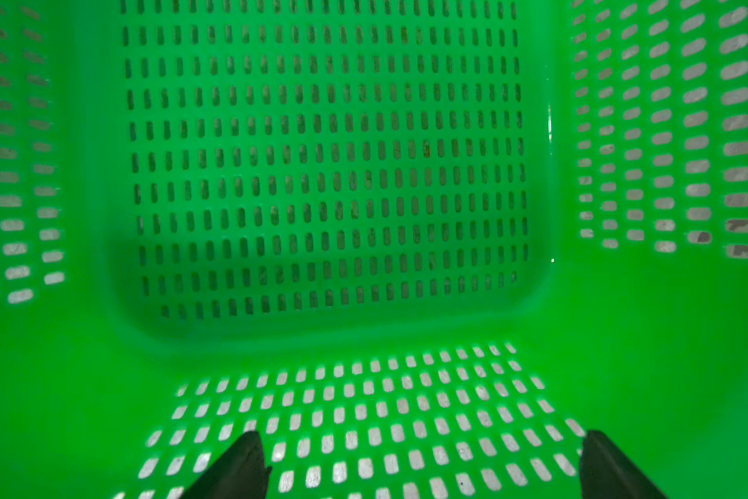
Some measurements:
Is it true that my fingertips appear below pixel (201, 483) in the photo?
no
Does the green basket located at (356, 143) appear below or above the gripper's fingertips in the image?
above
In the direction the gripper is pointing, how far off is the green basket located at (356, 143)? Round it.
11 cm
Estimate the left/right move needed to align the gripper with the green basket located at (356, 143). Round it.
3 cm to the left
